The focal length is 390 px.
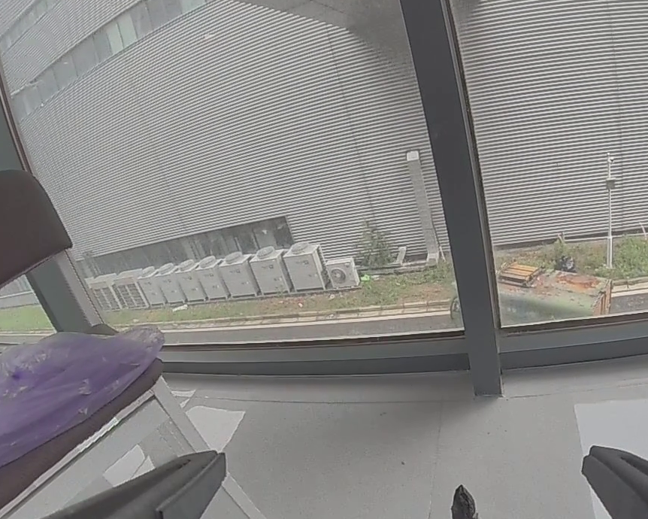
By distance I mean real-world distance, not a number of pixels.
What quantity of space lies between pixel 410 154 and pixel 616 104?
412 mm

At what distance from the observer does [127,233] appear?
3.854 ft

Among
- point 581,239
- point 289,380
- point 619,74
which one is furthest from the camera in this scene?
point 289,380

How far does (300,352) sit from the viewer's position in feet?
3.518

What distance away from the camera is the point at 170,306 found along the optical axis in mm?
1240

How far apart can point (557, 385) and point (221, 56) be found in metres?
1.036

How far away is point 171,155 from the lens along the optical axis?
0.987m

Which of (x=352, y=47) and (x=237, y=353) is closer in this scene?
(x=352, y=47)

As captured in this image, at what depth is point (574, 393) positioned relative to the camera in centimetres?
69.1

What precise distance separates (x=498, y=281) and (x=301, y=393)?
0.574 meters

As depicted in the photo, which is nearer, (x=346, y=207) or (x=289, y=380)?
(x=346, y=207)

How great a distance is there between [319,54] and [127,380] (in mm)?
667

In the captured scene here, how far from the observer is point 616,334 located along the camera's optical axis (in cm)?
71.2

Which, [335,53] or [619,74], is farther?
[335,53]

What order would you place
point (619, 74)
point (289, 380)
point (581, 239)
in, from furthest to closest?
point (289, 380) → point (581, 239) → point (619, 74)

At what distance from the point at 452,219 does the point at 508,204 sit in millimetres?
185

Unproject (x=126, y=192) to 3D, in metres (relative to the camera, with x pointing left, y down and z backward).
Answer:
(0.580, -0.190, -1.103)

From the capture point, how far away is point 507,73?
0.618m

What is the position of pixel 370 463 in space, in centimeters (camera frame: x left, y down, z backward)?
(-8.4, 41.9, -74.5)

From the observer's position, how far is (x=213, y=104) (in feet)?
2.884

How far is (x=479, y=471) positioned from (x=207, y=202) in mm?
879

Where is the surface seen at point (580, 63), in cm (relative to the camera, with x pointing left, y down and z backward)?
(-44.4, -35.6, -55.4)

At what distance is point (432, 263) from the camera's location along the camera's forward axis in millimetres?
855
